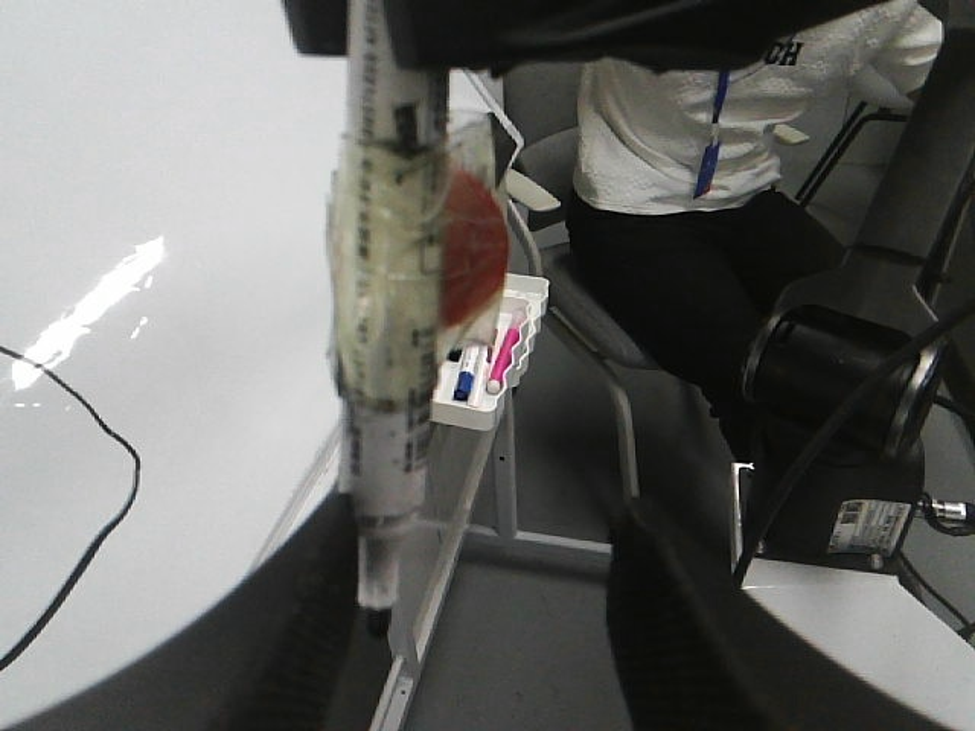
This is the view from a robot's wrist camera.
Query: As seen by the hand camera, should the hand move up or down to line up on the white marker at <383, 383>?
Result: up
Query: How far is the whiteboard at <169, 183> from the end effector fingertips? No need to be exact. Spell it out.
Result: sixteen inches
Query: Figure out whether the white marker at <383, 383> lies left or right of the hand.
Result: left
